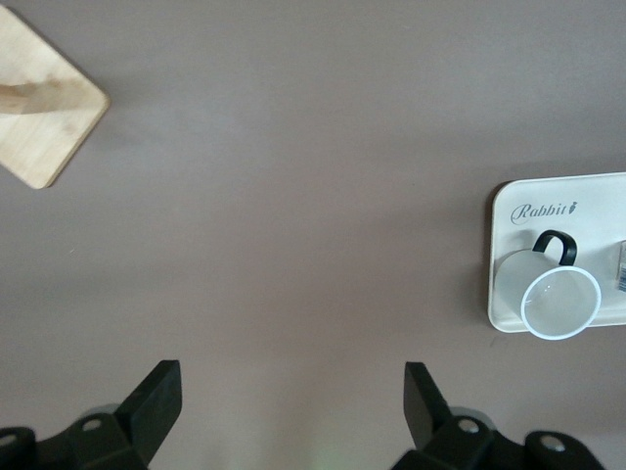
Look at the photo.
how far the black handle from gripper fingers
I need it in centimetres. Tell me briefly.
Distance from the fingertips to the black handle: 42.2cm.
